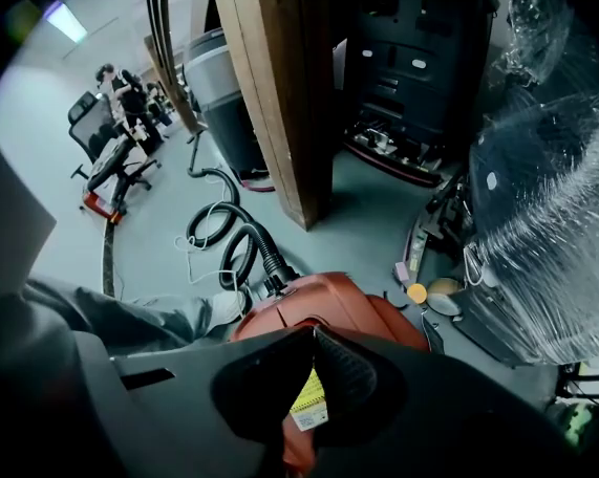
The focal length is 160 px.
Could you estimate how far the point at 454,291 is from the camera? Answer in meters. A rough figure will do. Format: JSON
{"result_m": 0.33}
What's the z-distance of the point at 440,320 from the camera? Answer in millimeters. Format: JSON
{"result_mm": 424}
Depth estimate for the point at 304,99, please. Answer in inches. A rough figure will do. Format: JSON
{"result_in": 11}
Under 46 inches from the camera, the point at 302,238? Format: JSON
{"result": true}
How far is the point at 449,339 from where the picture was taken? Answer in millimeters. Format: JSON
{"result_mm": 385}
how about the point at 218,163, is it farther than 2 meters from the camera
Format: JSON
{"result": false}
